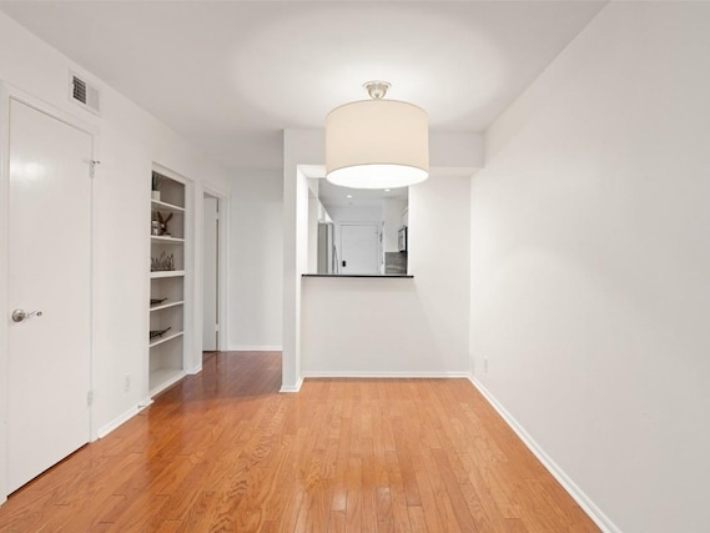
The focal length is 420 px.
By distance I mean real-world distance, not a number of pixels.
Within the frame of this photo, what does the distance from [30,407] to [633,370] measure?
3007mm

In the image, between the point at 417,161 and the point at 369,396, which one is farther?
the point at 369,396

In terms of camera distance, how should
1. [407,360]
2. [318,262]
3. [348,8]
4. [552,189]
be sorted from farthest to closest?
[318,262], [407,360], [552,189], [348,8]

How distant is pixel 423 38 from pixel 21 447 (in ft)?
10.1

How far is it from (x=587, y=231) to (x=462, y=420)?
5.87 ft

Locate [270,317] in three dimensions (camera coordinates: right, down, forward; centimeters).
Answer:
(-111, 67, 555)

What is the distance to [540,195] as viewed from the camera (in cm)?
261

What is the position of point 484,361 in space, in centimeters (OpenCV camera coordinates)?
(121, 88, 384)

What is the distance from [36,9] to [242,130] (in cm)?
190

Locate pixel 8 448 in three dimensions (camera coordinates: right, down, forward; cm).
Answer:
(-175, 92, 218)

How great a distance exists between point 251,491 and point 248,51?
8.03ft

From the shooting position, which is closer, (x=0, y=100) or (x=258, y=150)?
(x=0, y=100)

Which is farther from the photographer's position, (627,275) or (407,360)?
(407,360)

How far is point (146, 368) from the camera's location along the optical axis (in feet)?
11.8

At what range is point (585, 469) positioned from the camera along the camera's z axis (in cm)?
203

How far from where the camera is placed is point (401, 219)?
7329 millimetres

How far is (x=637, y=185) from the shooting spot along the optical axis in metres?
1.67

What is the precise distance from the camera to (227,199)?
545 cm

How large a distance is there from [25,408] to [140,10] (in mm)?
2159

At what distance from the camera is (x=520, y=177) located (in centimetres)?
298

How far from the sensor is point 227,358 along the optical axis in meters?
5.16

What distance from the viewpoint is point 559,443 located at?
2.31m

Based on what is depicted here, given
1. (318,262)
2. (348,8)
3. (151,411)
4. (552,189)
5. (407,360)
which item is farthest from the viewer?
(318,262)
